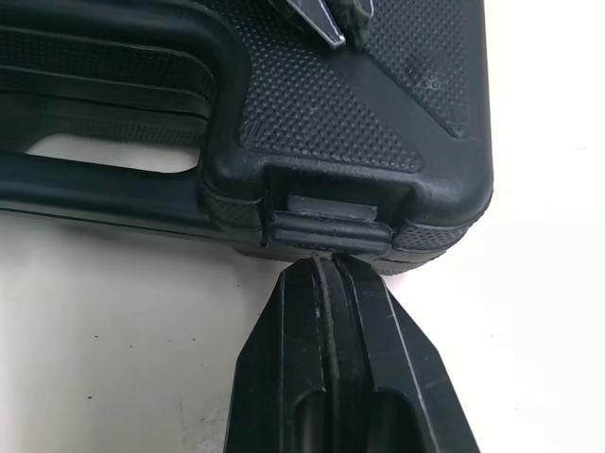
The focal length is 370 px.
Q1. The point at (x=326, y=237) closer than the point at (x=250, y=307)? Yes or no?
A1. yes

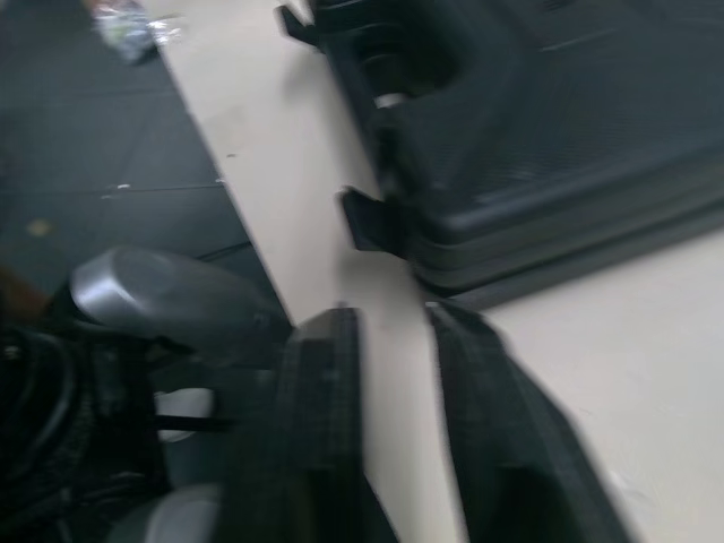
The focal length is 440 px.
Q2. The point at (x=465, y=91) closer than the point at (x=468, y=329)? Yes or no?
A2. no

